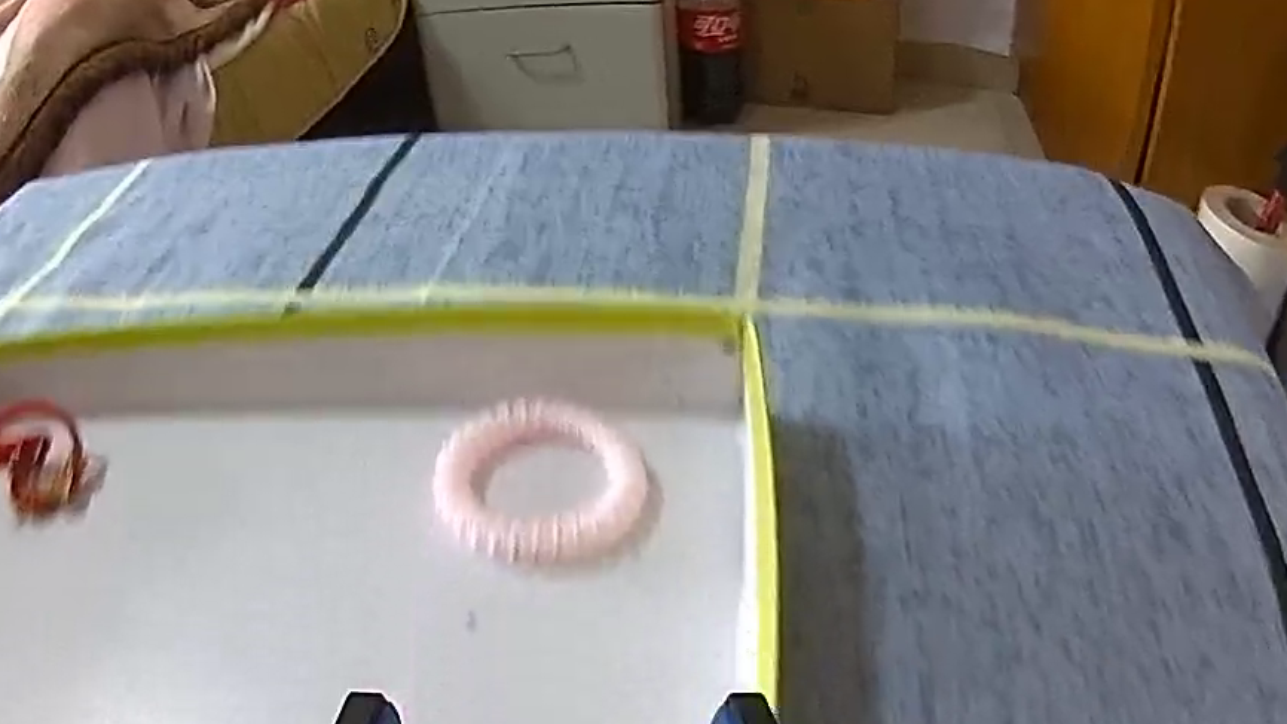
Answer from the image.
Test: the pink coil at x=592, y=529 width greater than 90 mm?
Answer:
No.
